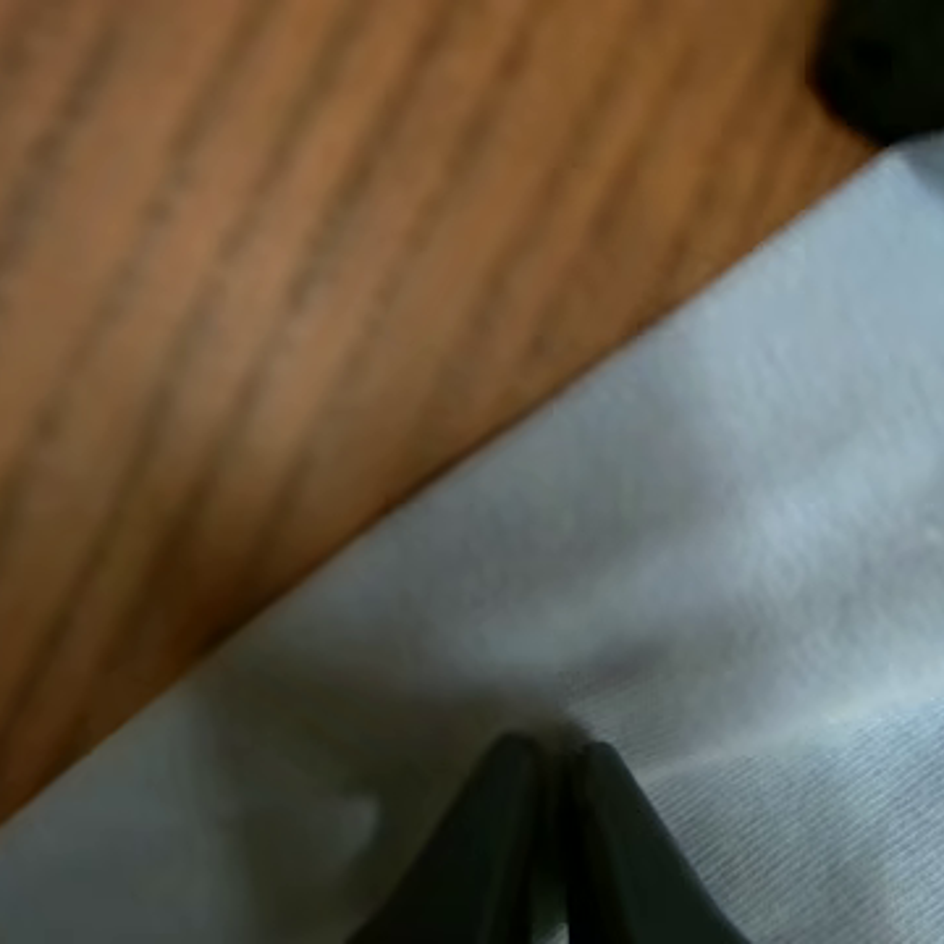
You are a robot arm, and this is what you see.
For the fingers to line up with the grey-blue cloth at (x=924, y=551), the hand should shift 4.7cm right.
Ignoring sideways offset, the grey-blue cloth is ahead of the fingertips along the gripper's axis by 2.0cm.
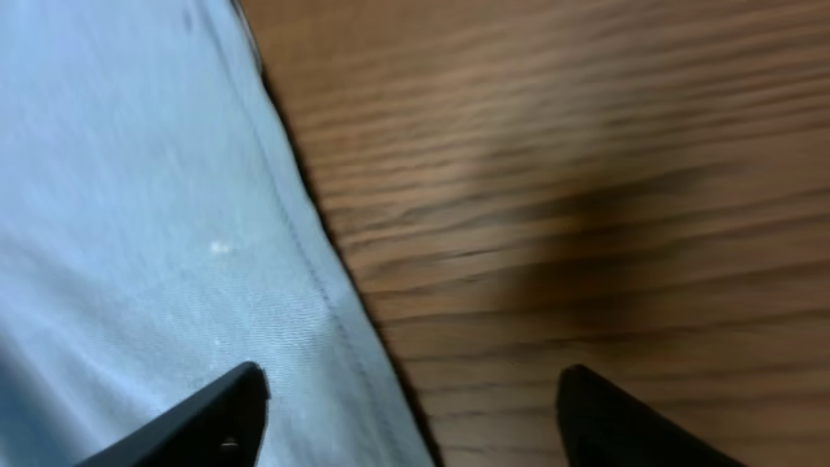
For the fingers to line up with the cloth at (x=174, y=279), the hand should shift 8.4cm left.
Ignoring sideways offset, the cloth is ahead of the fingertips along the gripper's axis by 5.5cm.
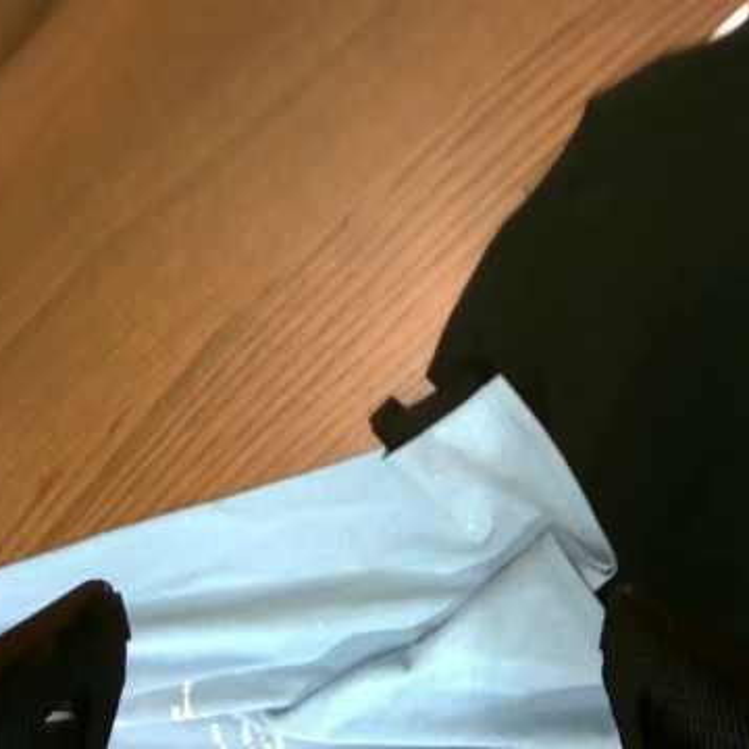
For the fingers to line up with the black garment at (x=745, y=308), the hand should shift 19.8cm right.
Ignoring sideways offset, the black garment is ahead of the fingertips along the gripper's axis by 26.2cm.
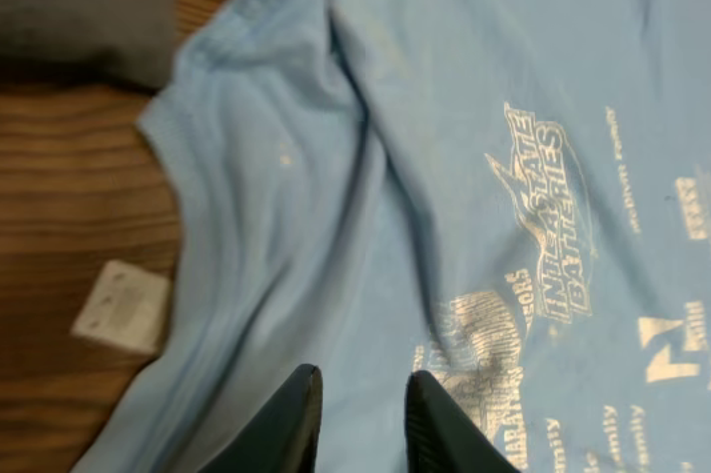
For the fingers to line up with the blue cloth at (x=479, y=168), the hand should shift 5.8cm right.
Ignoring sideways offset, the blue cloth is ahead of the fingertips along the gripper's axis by 14.5cm.
